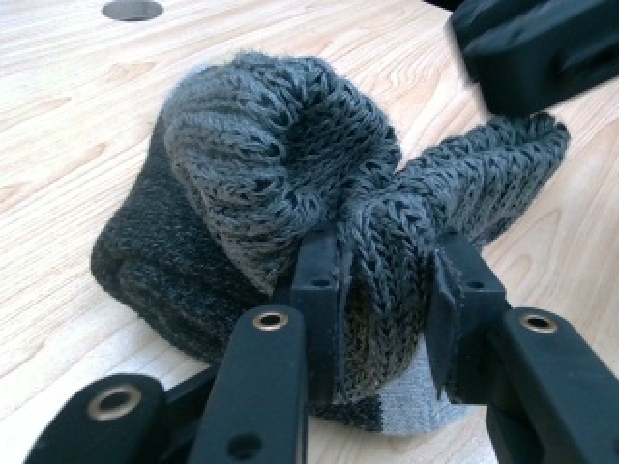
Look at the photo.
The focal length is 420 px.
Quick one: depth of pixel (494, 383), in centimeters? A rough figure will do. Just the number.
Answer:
8
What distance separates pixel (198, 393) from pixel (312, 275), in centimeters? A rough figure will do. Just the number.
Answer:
3
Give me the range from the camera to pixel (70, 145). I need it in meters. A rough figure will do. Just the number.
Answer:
0.30
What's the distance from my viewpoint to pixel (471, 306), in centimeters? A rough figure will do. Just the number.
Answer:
8
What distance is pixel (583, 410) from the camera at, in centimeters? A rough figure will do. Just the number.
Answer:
5
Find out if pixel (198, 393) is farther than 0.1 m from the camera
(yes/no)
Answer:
no
